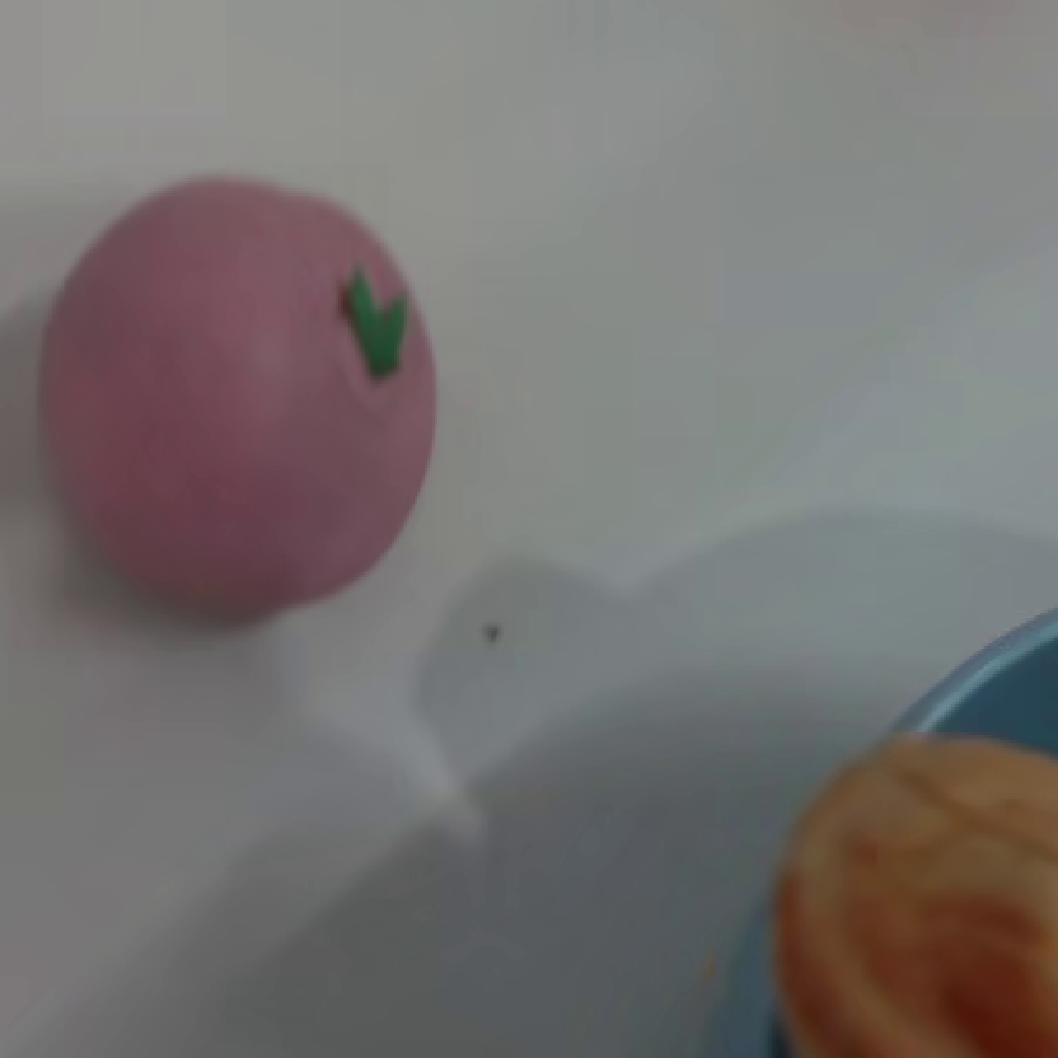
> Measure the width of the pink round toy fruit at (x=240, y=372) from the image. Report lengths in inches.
2.3 in wide.
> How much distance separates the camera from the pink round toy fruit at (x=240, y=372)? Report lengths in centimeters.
I'd say 20.6 cm.
